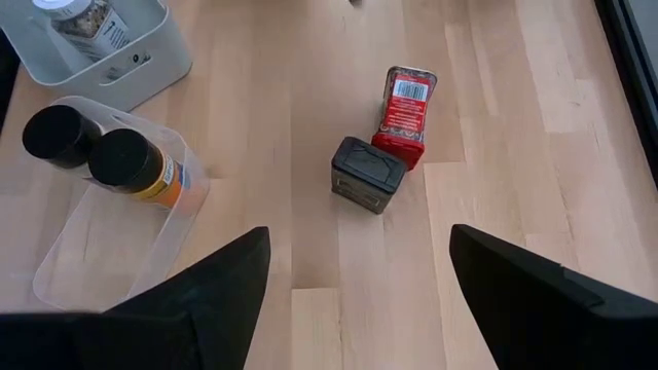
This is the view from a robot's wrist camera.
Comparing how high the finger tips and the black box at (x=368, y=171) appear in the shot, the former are lower.
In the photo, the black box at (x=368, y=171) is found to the right of the gripper.
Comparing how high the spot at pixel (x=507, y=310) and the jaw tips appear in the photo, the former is lower.
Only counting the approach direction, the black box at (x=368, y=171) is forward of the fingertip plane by 16.3 centimeters.
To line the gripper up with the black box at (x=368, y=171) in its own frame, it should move 2.3 centimeters to the right and 3.0 centimeters down.
